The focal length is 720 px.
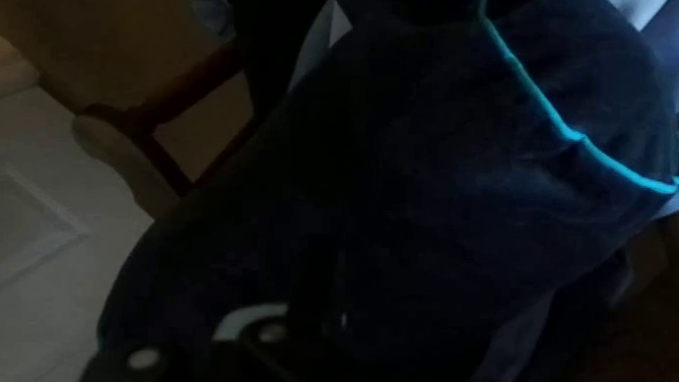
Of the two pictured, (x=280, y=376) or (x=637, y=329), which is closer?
(x=280, y=376)

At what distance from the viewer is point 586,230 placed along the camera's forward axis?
0.995ft

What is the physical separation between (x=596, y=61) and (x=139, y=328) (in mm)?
332

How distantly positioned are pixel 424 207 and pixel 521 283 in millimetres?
63

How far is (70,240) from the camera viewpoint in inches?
58.83

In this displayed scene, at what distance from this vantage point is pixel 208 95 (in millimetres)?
824

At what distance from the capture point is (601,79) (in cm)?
28.1

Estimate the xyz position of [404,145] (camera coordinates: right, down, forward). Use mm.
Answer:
(28, -19, 301)

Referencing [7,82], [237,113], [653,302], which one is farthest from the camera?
[7,82]

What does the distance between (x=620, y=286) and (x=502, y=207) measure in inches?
6.00

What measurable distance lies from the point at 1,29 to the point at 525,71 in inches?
71.82

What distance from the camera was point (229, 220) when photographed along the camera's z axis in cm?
40.3

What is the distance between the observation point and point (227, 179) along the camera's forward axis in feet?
1.367

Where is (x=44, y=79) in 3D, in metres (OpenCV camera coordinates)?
(-0.716, -0.276, 1.835)

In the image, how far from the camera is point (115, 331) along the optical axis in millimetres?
508

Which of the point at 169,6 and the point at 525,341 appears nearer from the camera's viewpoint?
the point at 525,341

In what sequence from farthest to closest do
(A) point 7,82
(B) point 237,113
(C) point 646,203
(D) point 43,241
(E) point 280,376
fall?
(A) point 7,82, (D) point 43,241, (B) point 237,113, (C) point 646,203, (E) point 280,376

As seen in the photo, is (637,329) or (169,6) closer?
(637,329)

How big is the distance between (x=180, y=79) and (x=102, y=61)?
100.4 cm

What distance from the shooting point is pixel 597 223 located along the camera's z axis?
301mm

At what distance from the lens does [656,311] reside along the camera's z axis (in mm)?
375

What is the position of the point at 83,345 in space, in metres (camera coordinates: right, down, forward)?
(-0.449, 0.272, 1.339)

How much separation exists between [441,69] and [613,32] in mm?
75
